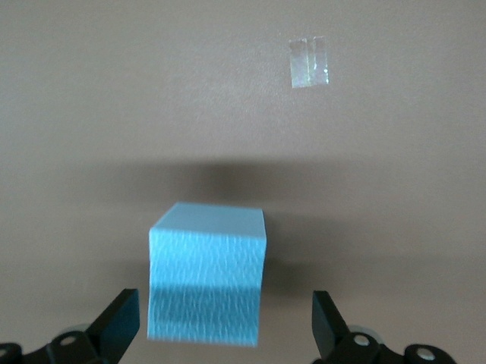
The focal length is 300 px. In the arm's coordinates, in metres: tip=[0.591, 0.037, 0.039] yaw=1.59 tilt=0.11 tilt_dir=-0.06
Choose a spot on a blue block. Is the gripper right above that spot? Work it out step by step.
Blue block: pixel (207, 282)
Going straight down, the gripper lands at: (227, 296)
Gap right in the image ≈ -0.009 m
Gap up in the image ≈ 0.018 m
Image right, in the arm's axes = (cos(yaw), sin(yaw)) = (cos(1.59), sin(1.59)) = (-0.019, 1.000)
Image up, in the arm's axes = (-sin(yaw), cos(yaw)) = (-1.000, -0.019)
Move = gap right * image right + gap up * image up = -0.009 * (-0.019, 1.000) + 0.018 * (-1.000, -0.019) = (-0.018, -0.009) m
New position = tip + move = (0.591, 0.037) + (-0.018, -0.009) = (0.573, 0.028) m
Distance to move = sqrt((-0.018)^2 + (-0.009)^2) = 0.02012 m
Lined up (within 0.02 m)? 0.02012 >= 0.02, so no
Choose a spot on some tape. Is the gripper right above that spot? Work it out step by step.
Tape: pixel (308, 63)
Going straight down, the gripper lands at: (227, 296)
Gap right in the image ≈ 0.053 m
Gap up in the image ≈ 0.132 m
Image right, in the arm's axes = (cos(yaw), sin(yaw)) = (cos(1.59), sin(1.59)) = (-0.019, 1.000)
Image up, in the arm's axes = (-sin(yaw), cos(yaw)) = (-1.000, -0.019)
Move = gap right * image right + gap up * image up = 0.053 * (-0.019, 1.000) + 0.132 * (-1.000, -0.019) = (-0.133, 0.050) m
New position = tip + move = (0.591, 0.037) + (-0.133, 0.050) = (0.458, 0.087) m
Distance to move = sqrt((-0.133)^2 + 0.050^2) = 0.142 m
Lined up (within 0.02 m)? 0.142 >= 0.02, so no
